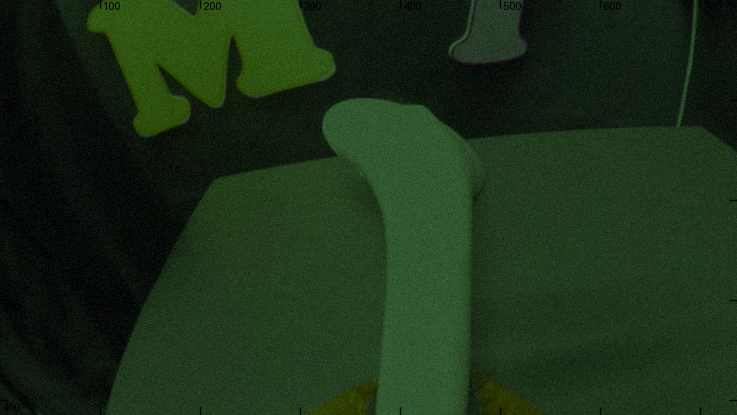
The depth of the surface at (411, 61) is 547 mm.
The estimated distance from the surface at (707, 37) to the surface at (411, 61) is 537 mm.
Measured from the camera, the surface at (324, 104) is 575 mm away.
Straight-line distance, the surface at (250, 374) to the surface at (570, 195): 261 mm.
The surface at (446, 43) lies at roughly 531 mm from the camera.
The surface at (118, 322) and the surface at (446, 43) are 570 mm apart.
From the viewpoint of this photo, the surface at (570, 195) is 262 mm away.
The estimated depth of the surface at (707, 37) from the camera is 397 mm.
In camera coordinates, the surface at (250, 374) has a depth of 181 mm.
